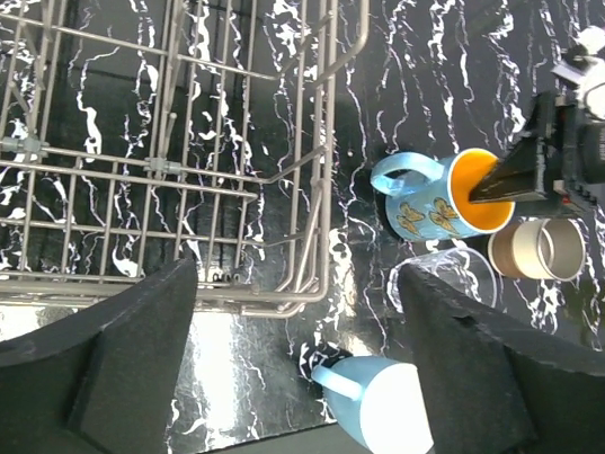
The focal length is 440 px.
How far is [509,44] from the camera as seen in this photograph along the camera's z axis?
0.633 metres

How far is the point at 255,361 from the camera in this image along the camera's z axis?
0.440m

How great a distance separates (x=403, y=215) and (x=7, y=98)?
39.4 cm

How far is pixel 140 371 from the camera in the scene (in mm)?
101

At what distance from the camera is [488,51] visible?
24.19 inches

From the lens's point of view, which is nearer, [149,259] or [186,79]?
[149,259]

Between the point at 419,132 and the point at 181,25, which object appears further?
the point at 419,132

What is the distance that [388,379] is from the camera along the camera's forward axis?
0.377 m

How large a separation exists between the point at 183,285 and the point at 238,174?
1.079 ft

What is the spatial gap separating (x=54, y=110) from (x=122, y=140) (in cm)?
6.2

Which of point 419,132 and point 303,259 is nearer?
point 303,259

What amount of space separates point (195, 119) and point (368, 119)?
206 millimetres

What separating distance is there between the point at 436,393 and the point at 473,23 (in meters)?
0.632

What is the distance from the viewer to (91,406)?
7.8 centimetres

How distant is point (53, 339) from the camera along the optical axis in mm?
80

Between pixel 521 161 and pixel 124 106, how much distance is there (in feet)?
1.256

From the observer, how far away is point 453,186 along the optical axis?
47.0 centimetres

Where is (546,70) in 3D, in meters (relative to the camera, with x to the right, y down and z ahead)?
(0.373, -0.239, 0.658)

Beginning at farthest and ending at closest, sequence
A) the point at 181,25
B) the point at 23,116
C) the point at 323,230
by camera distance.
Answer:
the point at 181,25 > the point at 23,116 > the point at 323,230

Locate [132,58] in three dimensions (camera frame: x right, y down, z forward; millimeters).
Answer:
(-167, -166, 426)

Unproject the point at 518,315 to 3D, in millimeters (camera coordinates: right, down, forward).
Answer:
(285, 117, 578)

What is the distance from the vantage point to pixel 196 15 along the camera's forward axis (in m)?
0.455

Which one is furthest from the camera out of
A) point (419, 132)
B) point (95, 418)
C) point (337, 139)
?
point (419, 132)
